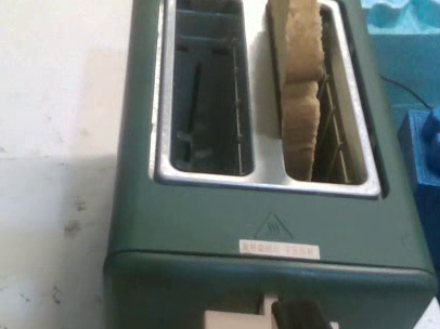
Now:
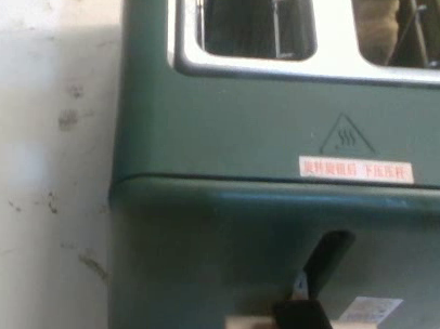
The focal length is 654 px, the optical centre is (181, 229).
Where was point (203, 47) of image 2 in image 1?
[174, 166]
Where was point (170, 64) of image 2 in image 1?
[151, 176]
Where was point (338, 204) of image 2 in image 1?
[267, 273]
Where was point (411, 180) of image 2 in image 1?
[318, 257]
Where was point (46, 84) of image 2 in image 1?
[55, 200]
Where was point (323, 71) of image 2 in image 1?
[259, 183]
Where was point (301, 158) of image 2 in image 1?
[241, 241]
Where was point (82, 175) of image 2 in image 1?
[82, 273]
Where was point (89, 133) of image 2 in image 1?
[89, 239]
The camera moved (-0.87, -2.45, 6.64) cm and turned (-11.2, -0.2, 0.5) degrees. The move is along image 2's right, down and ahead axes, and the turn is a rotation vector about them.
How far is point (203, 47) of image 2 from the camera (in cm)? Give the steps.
Same point in image 1: (174, 166)
Lens distortion: small
Corrected for the turn = (174, 166) rotated by (11.2, 0.2, -0.5) degrees = (175, 33)
Parallax in x = 175 - 203 = -28 px
Pixels from centre = 175 - 181 = -6 px
Depth = (focal length * move right - pixels from centre * move ahead) / parallax = (654 * (-0.87) - (-6) * 6.64) / (-28) = (-568.98 - (-39.84)) / (-28) = -529.14 / (-28) = 18.9 cm
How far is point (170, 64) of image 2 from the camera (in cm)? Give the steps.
Same point in image 1: (151, 176)
Lens distortion: small
Corrected for the turn = (151, 176) rotated by (11.2, 0.2, -0.5) degrees = (151, 44)
Parallax in y = 44 - 64 = -20 px
Pixels from centre = 44 - 229 = -185 px
Depth = (focal length * move down - pixels from centre * move ahead) / parallax = (654 * (-2.45) - (-185) * 6.64) / (-20) = (-1602.3 - (-1228.4)) / (-20) = -373.9 / (-20) = 18.7 cm
